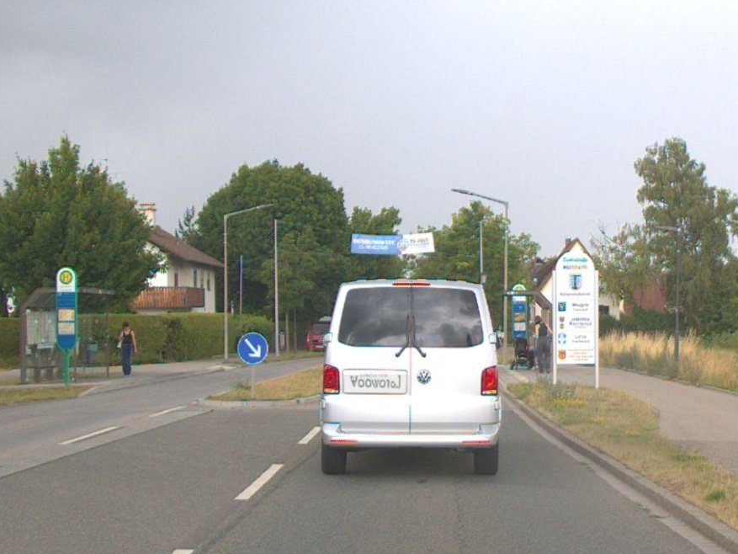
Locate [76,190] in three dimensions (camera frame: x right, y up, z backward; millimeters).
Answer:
(-9126, 2553, -43406)

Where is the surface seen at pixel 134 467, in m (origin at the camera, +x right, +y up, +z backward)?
(-2.53, -1.97, -14.88)

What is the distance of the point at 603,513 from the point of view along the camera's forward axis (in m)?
11.3

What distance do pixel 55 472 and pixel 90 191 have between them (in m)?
30.9

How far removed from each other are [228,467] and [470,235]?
204 ft

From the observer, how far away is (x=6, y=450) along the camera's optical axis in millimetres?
17506

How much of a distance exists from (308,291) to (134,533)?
217 feet

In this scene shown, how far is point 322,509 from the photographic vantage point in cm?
1140

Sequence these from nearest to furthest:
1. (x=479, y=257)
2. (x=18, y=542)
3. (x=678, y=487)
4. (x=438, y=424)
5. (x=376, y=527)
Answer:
(x=18, y=542) → (x=376, y=527) → (x=678, y=487) → (x=438, y=424) → (x=479, y=257)

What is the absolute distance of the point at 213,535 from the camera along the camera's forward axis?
32.7ft

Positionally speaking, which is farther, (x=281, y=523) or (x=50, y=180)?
(x=50, y=180)

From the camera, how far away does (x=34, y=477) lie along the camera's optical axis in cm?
1399

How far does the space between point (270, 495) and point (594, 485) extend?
10.5 feet

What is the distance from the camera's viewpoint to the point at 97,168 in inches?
1756

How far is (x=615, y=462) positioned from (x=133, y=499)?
5.29m

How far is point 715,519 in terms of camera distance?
10198 millimetres

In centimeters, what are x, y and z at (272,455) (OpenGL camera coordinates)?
(-115, -202, -1631)

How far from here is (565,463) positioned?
15382mm

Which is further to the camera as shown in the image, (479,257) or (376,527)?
(479,257)

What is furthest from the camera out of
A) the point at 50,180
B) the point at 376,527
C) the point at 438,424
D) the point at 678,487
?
the point at 50,180

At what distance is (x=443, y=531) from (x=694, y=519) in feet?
6.61

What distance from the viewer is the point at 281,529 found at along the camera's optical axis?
1016 cm

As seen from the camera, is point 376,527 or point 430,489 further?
point 430,489
